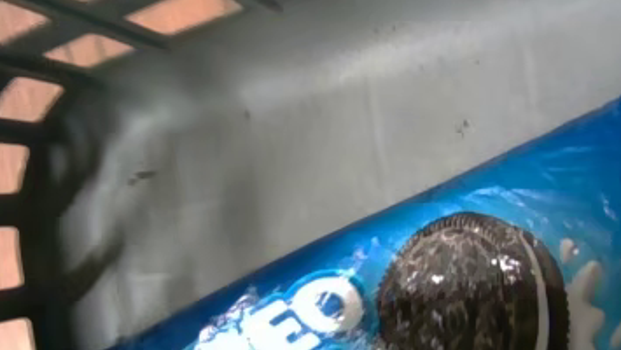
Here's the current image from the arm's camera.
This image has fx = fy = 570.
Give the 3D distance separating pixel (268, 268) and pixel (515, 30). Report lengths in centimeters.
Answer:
7.8 cm
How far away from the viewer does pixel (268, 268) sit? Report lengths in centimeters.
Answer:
13.9 cm
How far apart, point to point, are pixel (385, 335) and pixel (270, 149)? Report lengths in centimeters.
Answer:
6.5 cm
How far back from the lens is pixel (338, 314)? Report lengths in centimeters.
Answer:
12.1 cm
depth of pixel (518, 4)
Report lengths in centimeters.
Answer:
11.9 cm
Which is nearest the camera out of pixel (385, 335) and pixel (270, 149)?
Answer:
pixel (385, 335)
